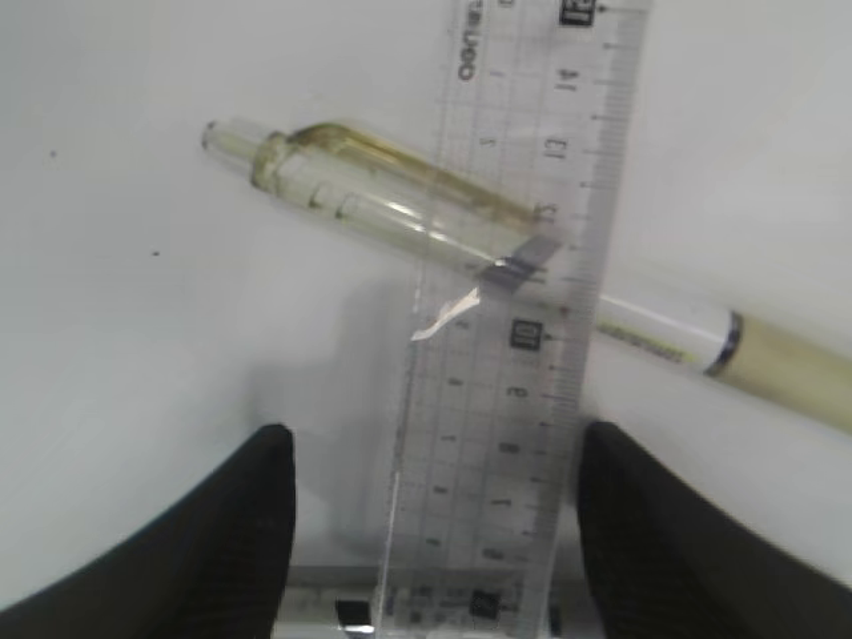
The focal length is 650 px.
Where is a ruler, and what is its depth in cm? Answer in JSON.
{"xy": [539, 72], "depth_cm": 11.0}
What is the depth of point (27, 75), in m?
0.13
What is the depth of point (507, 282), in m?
0.11
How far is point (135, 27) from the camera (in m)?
0.12
